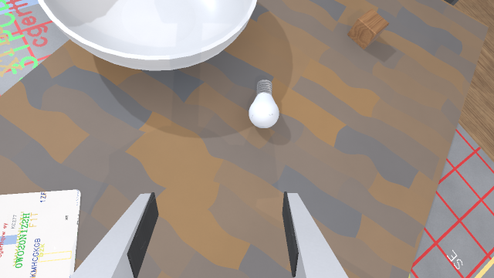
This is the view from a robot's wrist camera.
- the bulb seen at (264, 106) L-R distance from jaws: right 2.5 centimeters
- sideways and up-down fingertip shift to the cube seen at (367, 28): right 12.0 centimeters; up 4.1 centimeters
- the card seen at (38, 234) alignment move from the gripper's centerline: left 11.2 centimeters; down 5.0 centimeters
